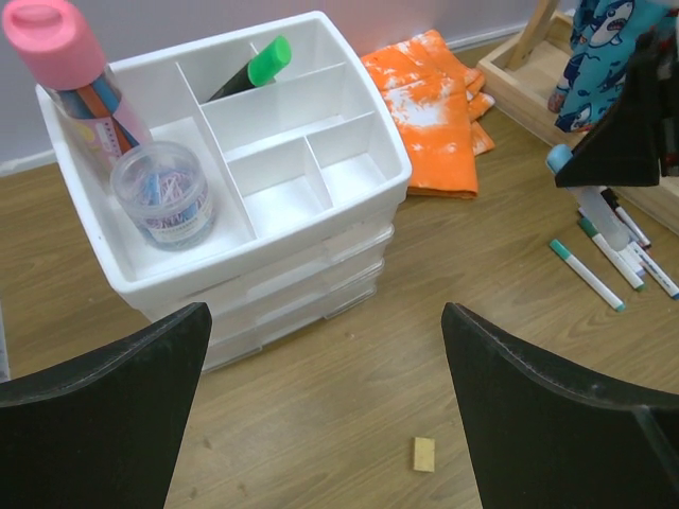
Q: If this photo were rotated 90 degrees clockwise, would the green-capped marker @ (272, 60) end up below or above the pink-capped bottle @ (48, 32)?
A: Below.
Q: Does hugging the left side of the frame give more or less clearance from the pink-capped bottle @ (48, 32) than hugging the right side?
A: Less.
